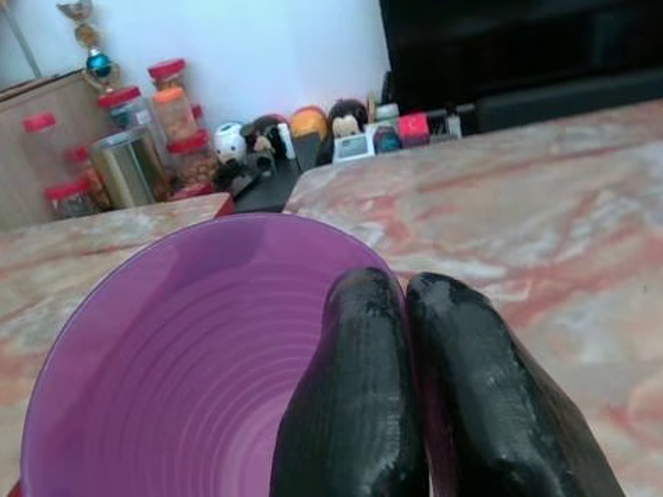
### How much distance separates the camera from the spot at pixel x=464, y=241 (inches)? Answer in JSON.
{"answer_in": 20.7}

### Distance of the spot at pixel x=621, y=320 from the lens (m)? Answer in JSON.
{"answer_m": 0.375}

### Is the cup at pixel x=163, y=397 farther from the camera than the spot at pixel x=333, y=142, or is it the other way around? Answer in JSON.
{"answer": "spot at pixel x=333, y=142"}

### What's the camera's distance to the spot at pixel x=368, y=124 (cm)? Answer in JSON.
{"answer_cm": 134.0}

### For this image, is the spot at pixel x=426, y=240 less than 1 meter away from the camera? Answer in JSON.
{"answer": true}

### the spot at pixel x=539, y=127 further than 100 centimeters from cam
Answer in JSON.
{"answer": false}

